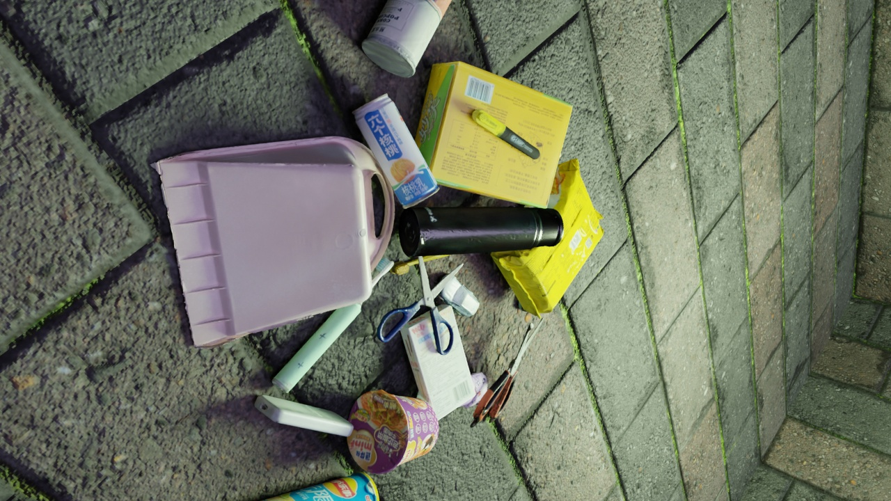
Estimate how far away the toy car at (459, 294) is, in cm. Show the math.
Endpoints: (445, 285), (476, 312)
Real span ≈ 6.4 cm
Apparent span = sqrt((476 - 445)^2 + (312 - 285)^2) = 41 px
Focal length ≈ 640 px
Distance = focal length * real span / apparent span = 640 * 6.4 / 41 = 99.9 cm
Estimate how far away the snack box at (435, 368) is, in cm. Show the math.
Endpoints: (425, 312), (452, 411)
Real span ≈ 15.6 cm
Apparent span = sqrt((452 - 425)^2 + (411 - 312)^2) = 103 px
Distance = focal length * real span / apparent span = 640 * 15.6 / 103 = 96.9 cm
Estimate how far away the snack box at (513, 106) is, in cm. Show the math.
Endpoints: (420, 114), (562, 151)
Real span ≈ 20.4 cm
Apparent span = sqrt((562 - 420)^2 + (151 - 114)^2) = 147 px
Distance = focal length * real span / apparent span = 640 * 20.4 / 147 = 88.8 cm
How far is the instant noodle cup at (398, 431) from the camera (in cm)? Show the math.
Endpoints: (347, 437), (437, 437)
Real span ≈ 12.9 cm
Apparent span = 437 - 347 = 90 px
Distance = focal length * real span / apparent span = 640 * 12.9 / 90 = 91.7 cm
